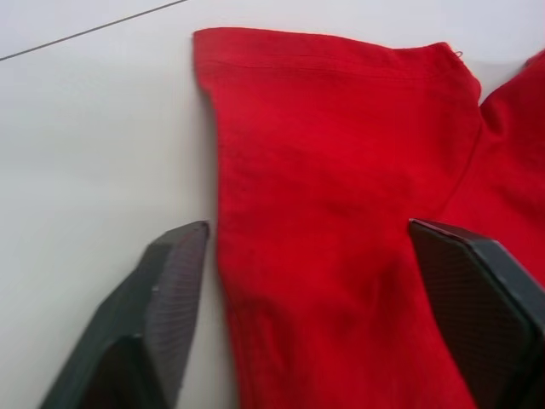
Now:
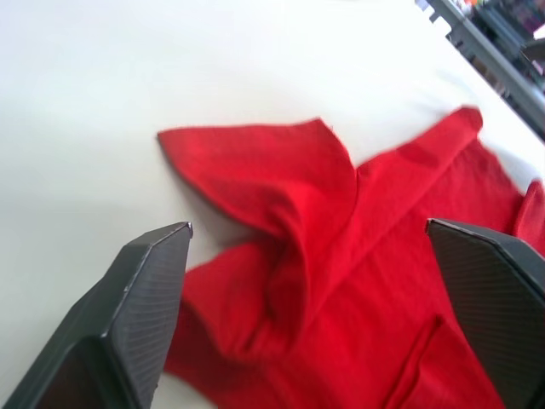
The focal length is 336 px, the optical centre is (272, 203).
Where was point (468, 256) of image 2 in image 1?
on the gripper
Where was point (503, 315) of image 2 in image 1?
on the gripper
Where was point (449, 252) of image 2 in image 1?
on the gripper
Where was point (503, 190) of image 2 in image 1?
out of view
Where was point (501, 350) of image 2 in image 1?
on the gripper
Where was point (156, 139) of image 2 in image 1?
moved
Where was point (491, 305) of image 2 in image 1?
on the gripper
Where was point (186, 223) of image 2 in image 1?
on the gripper
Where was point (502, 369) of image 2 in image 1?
on the gripper
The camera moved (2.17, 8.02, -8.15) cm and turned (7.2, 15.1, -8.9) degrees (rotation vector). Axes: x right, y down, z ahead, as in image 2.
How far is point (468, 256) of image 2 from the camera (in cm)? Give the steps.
In image 1: it moves with the camera, so can't triangulate
Depth by eye ~ 8.0 cm
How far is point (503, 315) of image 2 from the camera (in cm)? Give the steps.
In image 1: it moves with the camera, so can't triangulate
Depth by eye ~ 6.8 cm
